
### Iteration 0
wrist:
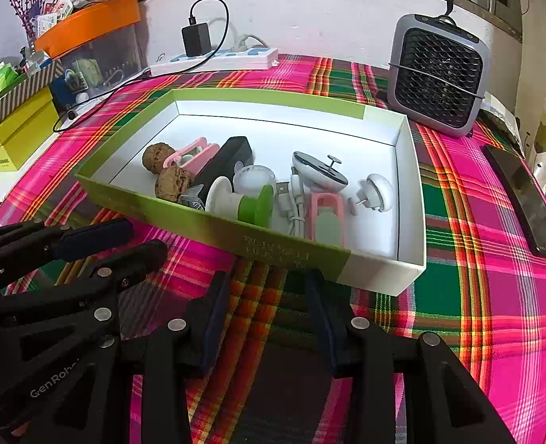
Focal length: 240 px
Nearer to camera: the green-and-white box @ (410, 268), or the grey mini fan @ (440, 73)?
I'd say the green-and-white box.
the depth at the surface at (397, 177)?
It's roughly 17.6 cm from the lens.

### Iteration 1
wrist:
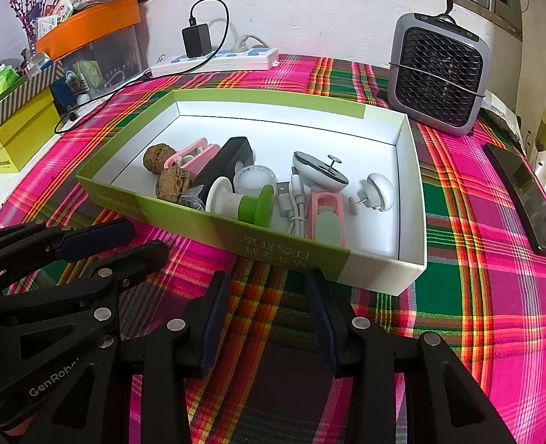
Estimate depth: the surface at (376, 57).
Approximately 37.6 cm.
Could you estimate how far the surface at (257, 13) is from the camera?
Estimated at 36.3 cm.
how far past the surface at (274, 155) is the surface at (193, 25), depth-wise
Around 13.8 cm, I think.
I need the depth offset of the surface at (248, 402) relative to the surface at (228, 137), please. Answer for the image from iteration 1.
About -12.5 cm.
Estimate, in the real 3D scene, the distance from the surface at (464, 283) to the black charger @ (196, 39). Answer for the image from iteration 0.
I get 51.3 cm.
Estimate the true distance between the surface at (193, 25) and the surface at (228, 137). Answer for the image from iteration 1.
approx 33.3 cm
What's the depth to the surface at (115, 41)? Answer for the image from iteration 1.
Approximately 34.7 cm.
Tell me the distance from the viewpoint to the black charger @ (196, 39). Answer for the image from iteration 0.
I'd say 34.4 cm.
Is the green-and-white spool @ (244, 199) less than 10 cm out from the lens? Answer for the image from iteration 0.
no
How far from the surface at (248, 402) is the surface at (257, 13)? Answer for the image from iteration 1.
57.7 cm
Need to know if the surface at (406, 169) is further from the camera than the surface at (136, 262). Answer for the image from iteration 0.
yes
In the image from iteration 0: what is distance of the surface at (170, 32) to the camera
Approximately 41.6 cm.
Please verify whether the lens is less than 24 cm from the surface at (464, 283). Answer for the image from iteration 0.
yes
